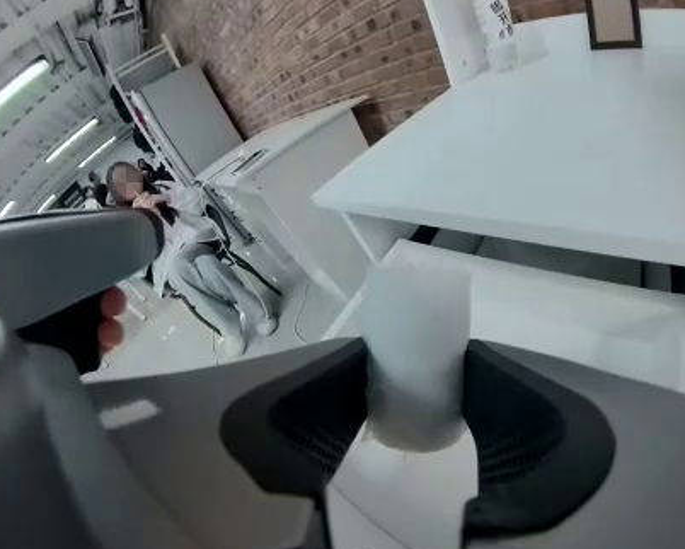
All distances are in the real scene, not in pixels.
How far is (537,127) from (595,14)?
442 millimetres

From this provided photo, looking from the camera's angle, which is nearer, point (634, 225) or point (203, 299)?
point (634, 225)

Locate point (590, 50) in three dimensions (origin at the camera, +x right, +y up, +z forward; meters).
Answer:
(0.469, 0.431, 0.218)

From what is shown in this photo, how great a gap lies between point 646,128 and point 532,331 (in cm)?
23.4

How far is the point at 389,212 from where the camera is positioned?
20.1cm

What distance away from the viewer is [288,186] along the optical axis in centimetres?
81.6

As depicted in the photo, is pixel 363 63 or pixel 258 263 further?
pixel 258 263

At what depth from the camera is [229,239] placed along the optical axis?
57.57 inches

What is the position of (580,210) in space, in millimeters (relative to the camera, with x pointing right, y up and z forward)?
(125, 28, 96)

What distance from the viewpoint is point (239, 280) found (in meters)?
1.28

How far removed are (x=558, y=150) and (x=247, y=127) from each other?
2306mm

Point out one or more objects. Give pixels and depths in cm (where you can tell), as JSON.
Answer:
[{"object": "desk drawer", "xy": [552, 292], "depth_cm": 19.2}, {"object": "water bottle", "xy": [493, 12]}]

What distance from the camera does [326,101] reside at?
1.07 meters

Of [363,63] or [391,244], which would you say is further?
[363,63]

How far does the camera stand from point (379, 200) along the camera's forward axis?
0.21 m

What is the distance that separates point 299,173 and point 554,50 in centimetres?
80.4

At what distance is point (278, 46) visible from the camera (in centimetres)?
97.6

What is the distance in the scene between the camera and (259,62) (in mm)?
1171
